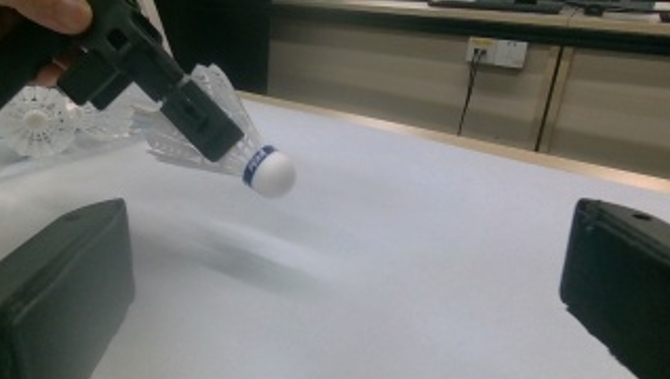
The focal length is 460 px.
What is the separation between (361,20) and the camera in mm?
1428

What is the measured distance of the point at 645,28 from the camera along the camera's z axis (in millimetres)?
1069

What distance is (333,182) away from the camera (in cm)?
38.4

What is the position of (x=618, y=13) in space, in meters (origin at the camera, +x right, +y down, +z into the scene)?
(0.752, -0.470, 1.259)

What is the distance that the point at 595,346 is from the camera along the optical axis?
0.742 feet

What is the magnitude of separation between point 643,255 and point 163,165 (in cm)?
37.9

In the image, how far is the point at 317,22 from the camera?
150.7cm

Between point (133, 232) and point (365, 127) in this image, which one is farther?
point (365, 127)

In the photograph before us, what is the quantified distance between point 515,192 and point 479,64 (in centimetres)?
101.0

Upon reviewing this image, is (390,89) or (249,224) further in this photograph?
(390,89)

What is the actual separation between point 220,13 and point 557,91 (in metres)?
0.93

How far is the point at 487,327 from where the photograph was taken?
0.23m

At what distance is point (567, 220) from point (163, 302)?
285 millimetres

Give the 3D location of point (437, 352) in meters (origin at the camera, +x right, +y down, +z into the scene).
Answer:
(0.047, 0.075, 0.215)

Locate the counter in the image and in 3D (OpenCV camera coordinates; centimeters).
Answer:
[407,249], at (4.6, 3.8, 29.6)

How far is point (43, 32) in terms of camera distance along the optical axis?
222 mm

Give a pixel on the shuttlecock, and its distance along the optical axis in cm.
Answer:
[266,171], 23.8 cm

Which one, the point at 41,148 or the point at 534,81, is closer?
the point at 41,148

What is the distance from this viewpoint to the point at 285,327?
22.3 centimetres
